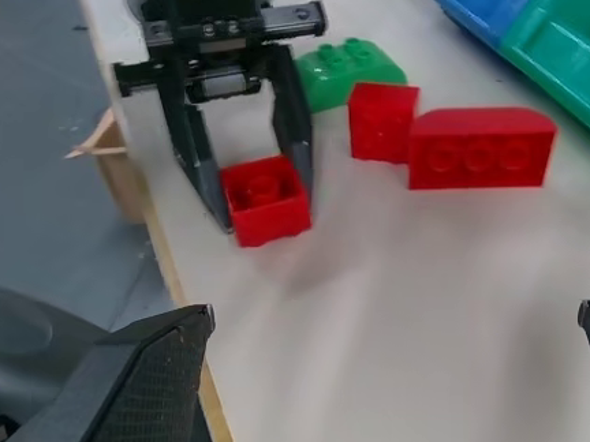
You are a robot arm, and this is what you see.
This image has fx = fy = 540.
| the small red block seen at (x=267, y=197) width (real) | 3.2 cm |
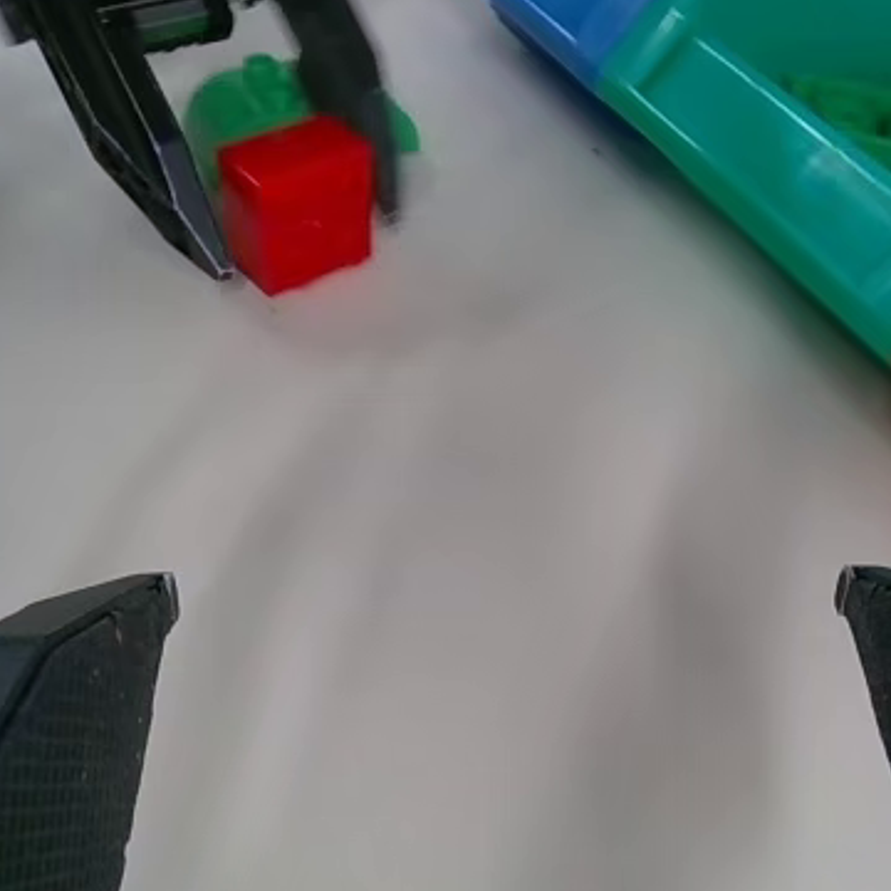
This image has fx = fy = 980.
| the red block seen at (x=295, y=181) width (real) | 3.7 cm |
